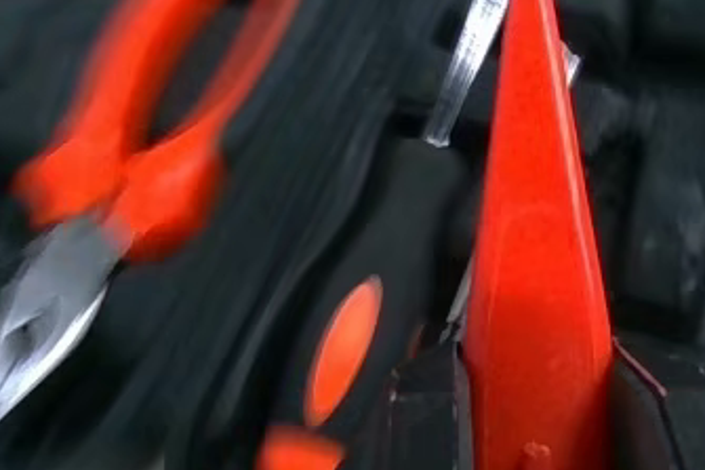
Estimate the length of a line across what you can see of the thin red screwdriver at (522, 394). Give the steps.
Real span ≈ 1.4 cm
Endpoints: (471, 396), (606, 392)
Apparent span = √((606 - 471)² + (396 - 392)²) = 135 px
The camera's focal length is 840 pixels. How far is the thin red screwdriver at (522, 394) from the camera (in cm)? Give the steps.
Depth = focal length × real span / apparent span = 840 × 1.4 / 135 = 8.7 cm
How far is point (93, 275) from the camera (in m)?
0.175
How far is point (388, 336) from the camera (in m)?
0.164
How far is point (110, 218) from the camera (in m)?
0.179
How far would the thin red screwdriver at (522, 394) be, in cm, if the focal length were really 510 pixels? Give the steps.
Depth = focal length × real span / apparent span = 510 × 1.4 / 135 = 5.3 cm
